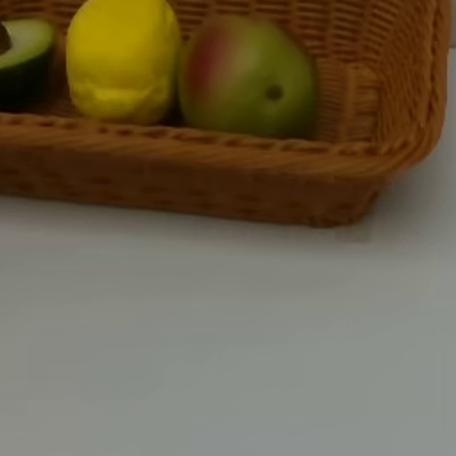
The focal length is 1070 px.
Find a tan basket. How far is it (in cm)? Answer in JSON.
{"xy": [367, 9], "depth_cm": 60.3}
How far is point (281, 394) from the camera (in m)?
0.46
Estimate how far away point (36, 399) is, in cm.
45.3
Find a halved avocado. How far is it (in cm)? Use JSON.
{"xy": [6, 81], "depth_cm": 54.3}
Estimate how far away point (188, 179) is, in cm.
50.2
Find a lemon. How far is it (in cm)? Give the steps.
Pixel: (124, 40)
Edge pixels: (67, 57), (177, 57)
Span in pixels = 177 - 67 = 110 px
Physical span: about 5.3 cm
Distance from the camera = focal length * physical span / span in pixels = 1070 * 5.3 / 110 = 51.6 cm
